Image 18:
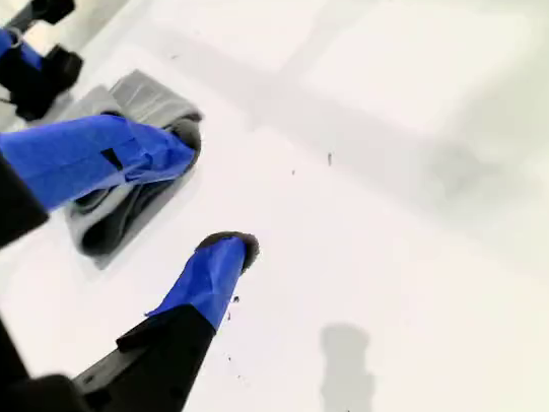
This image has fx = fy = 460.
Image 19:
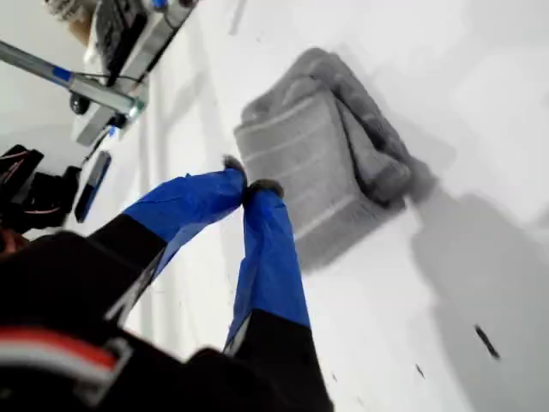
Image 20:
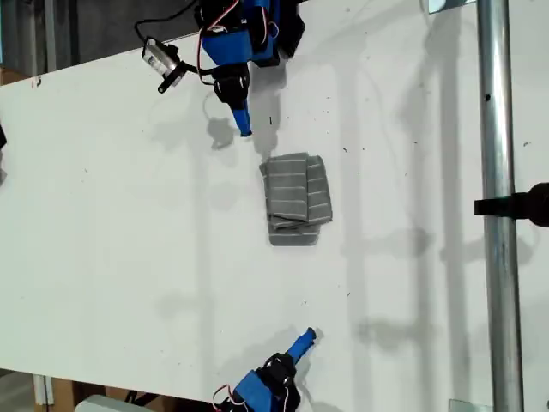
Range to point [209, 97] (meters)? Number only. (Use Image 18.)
0.326

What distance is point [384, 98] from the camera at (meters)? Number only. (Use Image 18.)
0.223

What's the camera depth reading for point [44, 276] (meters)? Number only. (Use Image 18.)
0.346

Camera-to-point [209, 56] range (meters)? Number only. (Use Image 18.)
0.359

